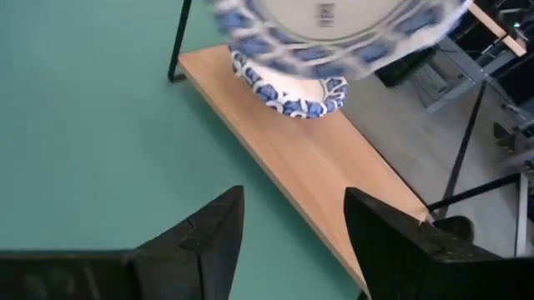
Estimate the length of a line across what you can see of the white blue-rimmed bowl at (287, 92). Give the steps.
Physical span ~ 14.9 cm
Edge pixels: (236, 74), (342, 104)
Span in the image = sqrt((342 - 236)**2 + (104 - 74)**2) = 110 px
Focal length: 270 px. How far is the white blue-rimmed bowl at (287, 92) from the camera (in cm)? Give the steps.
Depth = focal length * physical span / span in the image = 270 * 14.9 / 110 = 36.6 cm
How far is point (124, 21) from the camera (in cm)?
39.1
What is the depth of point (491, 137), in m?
3.420
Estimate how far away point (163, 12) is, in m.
0.435
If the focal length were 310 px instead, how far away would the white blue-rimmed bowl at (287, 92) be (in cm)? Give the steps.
Depth = focal length * physical span / span in the image = 310 * 14.9 / 110 = 42.0 cm
